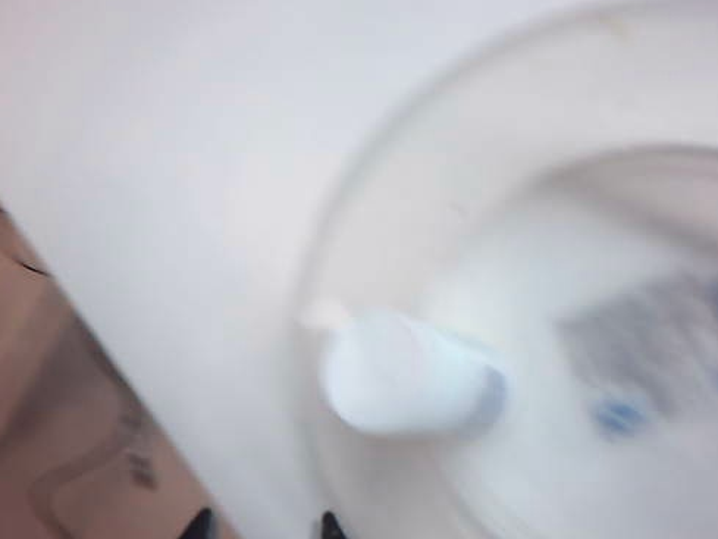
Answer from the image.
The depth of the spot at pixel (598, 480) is 0.200 meters.
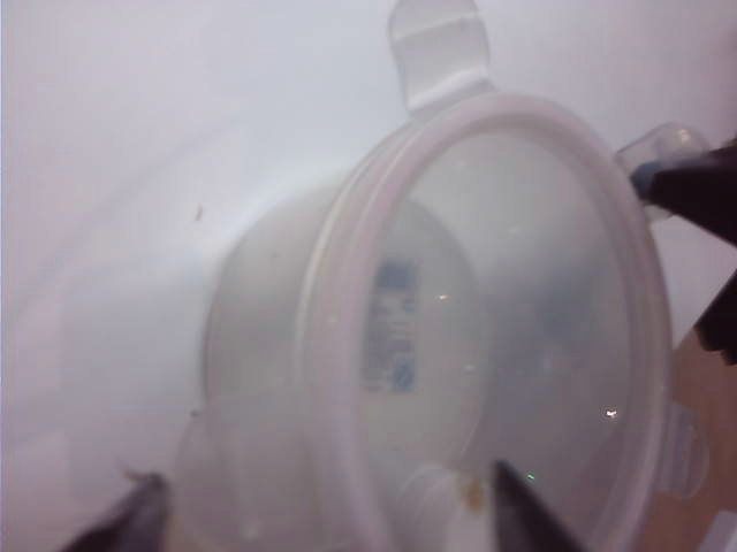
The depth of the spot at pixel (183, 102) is 0.163 meters.
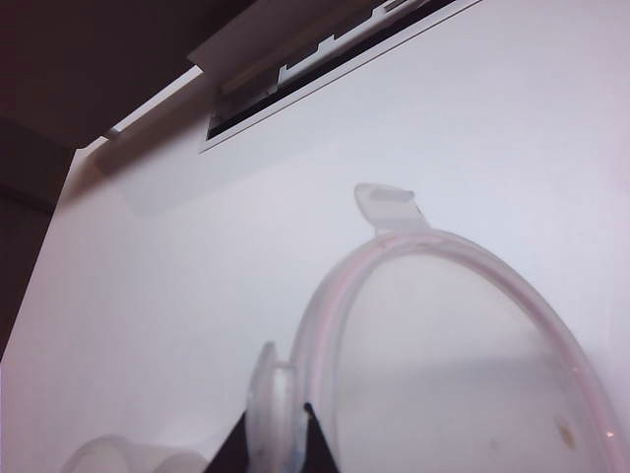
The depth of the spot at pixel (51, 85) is 0.623 meters.
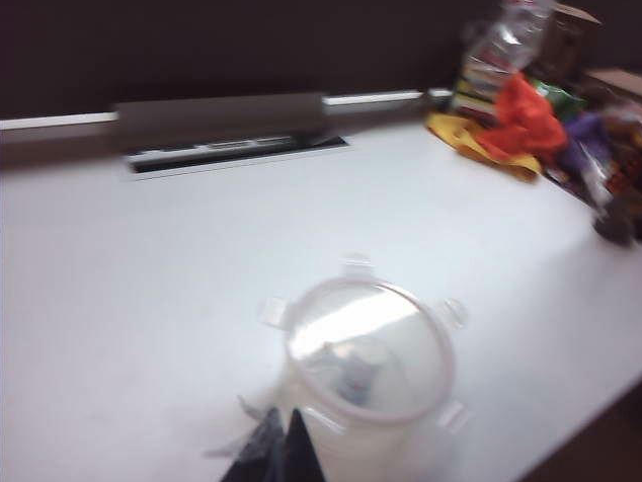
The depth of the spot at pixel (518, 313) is 0.595 meters.
